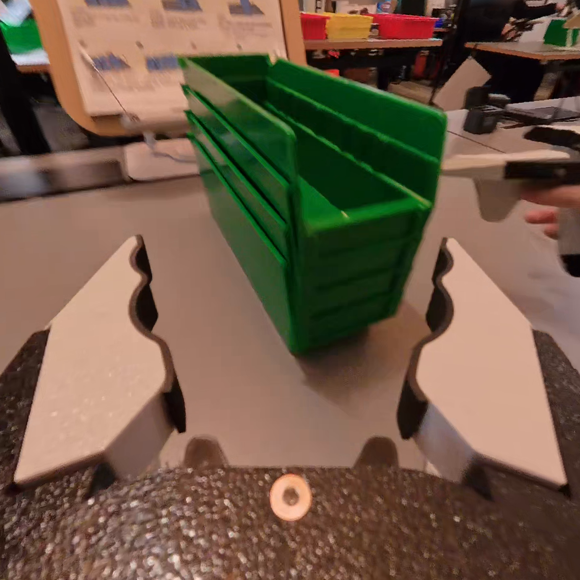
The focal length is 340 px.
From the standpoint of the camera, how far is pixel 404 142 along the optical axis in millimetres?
220

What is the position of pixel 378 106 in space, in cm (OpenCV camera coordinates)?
(6.3, -13.3, 23.1)

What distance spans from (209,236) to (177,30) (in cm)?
28.2

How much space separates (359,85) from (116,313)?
24.5 centimetres

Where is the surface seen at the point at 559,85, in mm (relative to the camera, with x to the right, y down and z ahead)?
(2686, -2055, 3179)

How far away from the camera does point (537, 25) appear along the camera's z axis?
121.30 inches

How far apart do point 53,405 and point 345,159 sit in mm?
265

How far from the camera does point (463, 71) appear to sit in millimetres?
2877

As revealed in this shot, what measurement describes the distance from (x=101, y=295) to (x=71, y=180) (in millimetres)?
528

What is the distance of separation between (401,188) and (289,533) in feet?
0.73

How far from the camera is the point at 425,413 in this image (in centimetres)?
7.0

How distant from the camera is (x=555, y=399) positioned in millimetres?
70

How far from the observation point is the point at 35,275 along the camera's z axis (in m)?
0.35

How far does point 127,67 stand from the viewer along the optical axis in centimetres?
40.8

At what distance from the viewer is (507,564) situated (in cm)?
4.6

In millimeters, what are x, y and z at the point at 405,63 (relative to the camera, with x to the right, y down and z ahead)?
(707, -1396, 1948)

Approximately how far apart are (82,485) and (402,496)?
0.05 meters

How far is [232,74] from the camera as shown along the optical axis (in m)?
0.36
